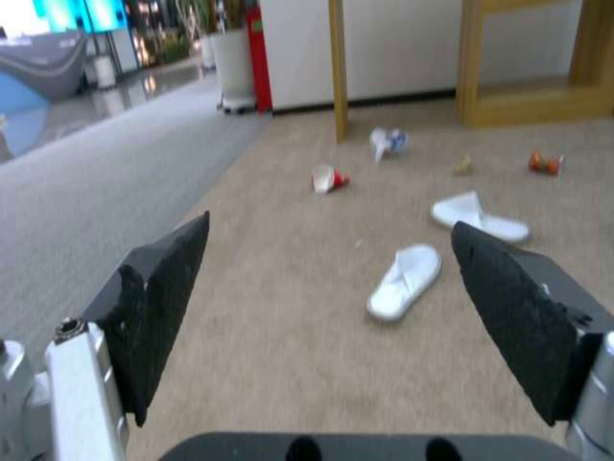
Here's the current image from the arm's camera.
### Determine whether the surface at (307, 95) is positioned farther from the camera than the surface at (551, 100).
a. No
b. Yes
b

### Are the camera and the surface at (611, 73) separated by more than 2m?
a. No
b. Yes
a

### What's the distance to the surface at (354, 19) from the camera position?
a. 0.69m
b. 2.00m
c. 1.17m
b

